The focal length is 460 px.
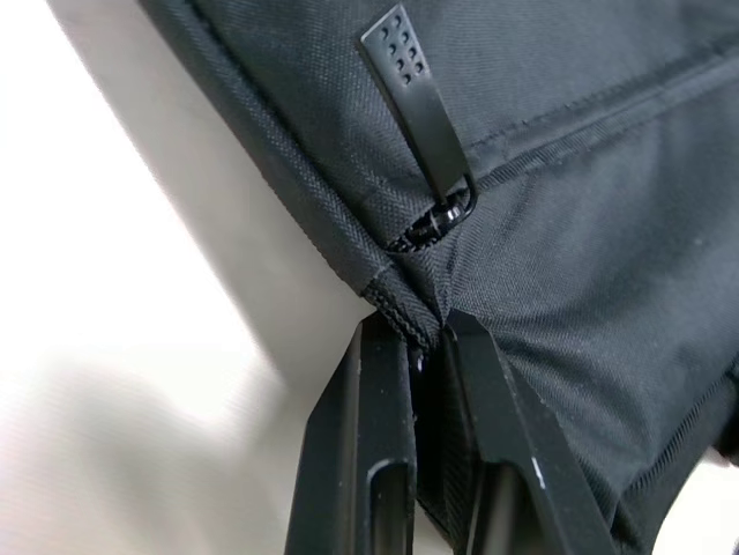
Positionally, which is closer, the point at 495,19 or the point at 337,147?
the point at 337,147

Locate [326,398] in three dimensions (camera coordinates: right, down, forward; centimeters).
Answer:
(-0.6, 1.8, 6.7)

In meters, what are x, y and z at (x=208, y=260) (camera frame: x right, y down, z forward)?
(-0.035, -0.003, 0.098)

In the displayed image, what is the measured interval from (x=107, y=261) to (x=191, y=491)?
0.162 ft

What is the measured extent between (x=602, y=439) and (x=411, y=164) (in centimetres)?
8.1

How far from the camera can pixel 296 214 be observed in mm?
83

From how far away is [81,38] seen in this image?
95mm

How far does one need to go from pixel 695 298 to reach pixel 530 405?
0.324 feet

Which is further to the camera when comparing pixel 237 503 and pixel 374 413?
pixel 237 503

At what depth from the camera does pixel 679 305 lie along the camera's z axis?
0.130 meters

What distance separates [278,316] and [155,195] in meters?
0.037

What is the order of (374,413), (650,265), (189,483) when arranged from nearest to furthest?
(374,413) < (189,483) < (650,265)

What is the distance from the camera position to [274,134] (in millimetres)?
81

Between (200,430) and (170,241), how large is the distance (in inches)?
1.58

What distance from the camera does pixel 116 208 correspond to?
9.3 centimetres

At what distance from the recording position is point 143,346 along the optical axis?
92mm

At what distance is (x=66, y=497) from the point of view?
8.3 cm

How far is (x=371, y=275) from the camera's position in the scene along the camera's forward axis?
0.078 metres

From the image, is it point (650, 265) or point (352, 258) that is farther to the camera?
point (650, 265)

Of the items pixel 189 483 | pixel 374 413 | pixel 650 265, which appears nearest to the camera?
pixel 374 413

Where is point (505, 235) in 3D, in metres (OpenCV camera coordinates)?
(0.031, -0.010, 0.105)

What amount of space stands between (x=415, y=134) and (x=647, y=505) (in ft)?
0.358

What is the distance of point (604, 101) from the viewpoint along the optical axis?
13.0 cm
